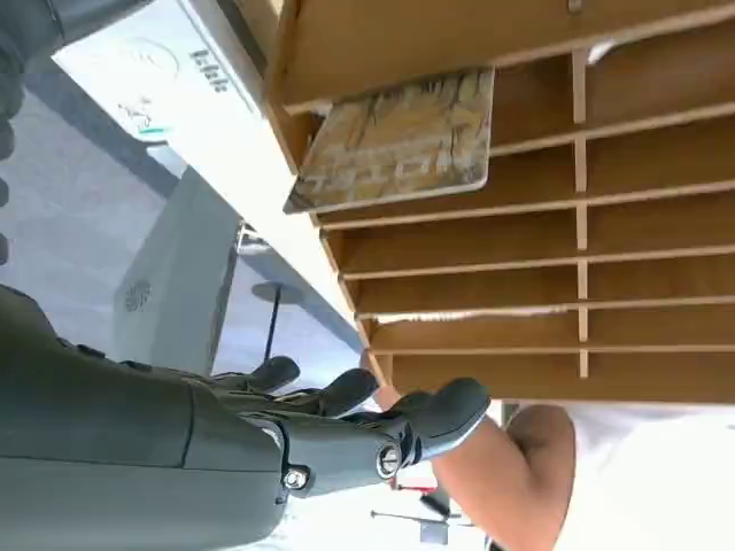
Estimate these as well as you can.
is the box at (656, 229) further away than 35 centimetres from cam -> no
camera to point (424, 242) distance pls
Answer in a sentence. -> The depth is 21.6 centimetres.
Let me know the depth of point (520, 145). Tell me briefly. -> 16.5 centimetres.
how far behind point (628, 99), depth-wise, is point (518, 521)? Answer in a sentence. -> Point (518, 521) sits 48.1 centimetres further back.
Which of these two is further from the camera: point (705, 238), point (694, 452)? Answer in a sentence. -> Point (694, 452) sits farther back.
Would you say point (148, 38) sits under 46 centimetres away from the camera? -> yes
